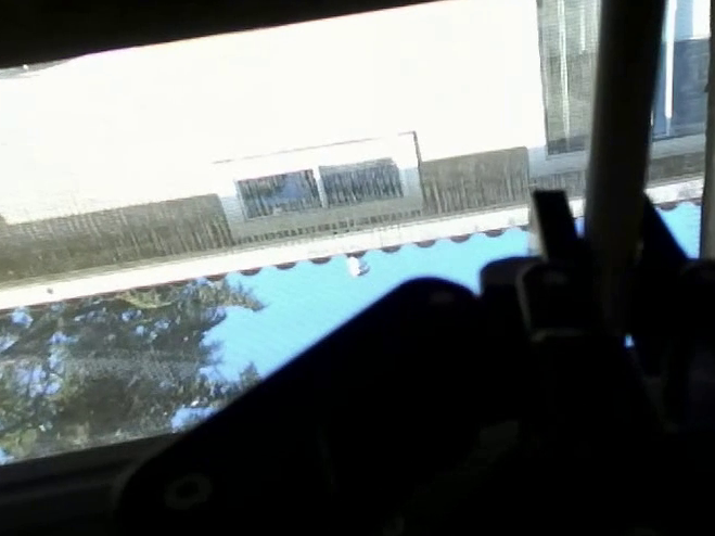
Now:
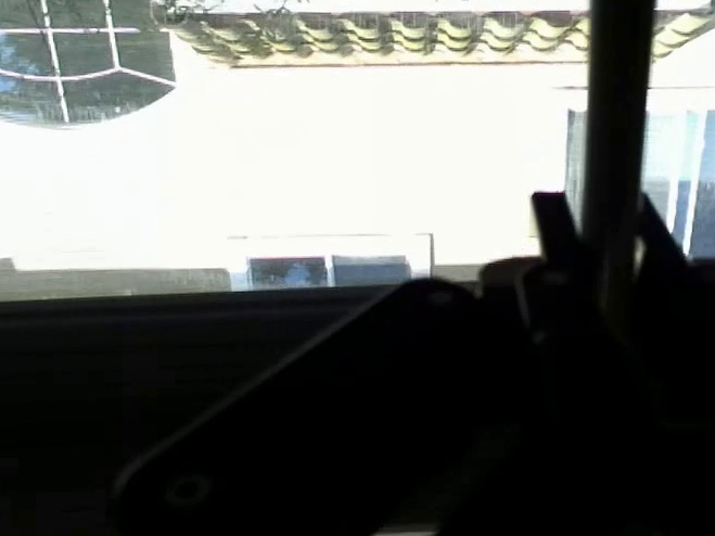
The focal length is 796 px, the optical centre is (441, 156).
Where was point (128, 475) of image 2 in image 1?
on the gripper
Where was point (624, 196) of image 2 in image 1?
on the gripper
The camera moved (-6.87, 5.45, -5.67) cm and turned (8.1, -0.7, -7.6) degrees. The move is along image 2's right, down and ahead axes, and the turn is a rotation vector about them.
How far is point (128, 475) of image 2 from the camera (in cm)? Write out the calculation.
Same point in image 1: it moves with the camera, so can't triangulate
Depth by eye: about 8.6 cm
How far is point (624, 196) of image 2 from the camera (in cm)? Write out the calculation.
Same point in image 1: it moves with the camera, so can't triangulate
Depth by eye: about 12.5 cm
